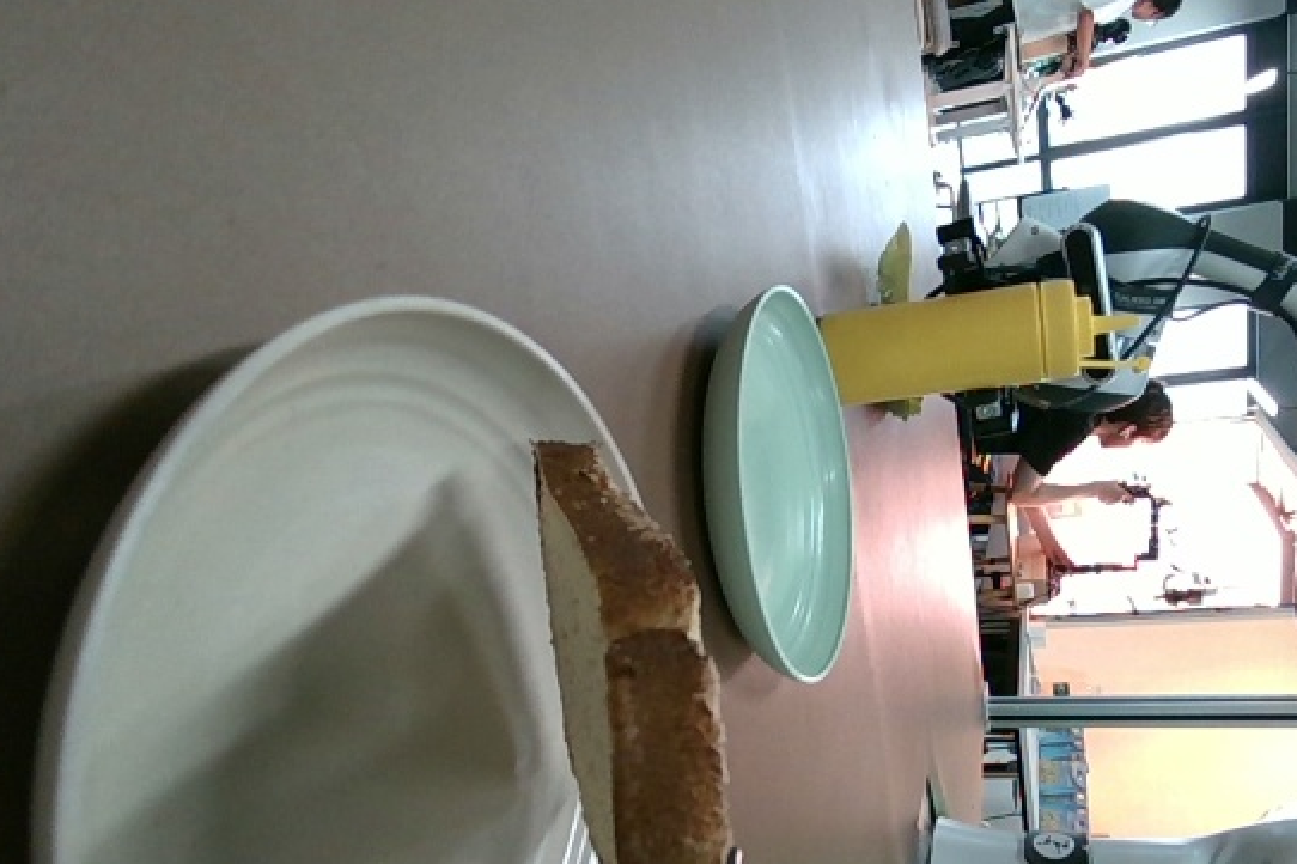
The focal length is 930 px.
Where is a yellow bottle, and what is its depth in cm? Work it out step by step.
Position in the image: (1011, 336)
Edge pixels: (975, 293), (989, 386)
Size in the image = √((989 - 975)² + (386 - 293)²) = 94 px
Physical size ≈ 5.7 cm
Distance = focal length × physical size / size in the image = 930 × 5.7 / 94 = 56.4 cm
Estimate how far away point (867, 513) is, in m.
0.75
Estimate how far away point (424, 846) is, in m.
0.22
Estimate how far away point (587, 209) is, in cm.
33.5
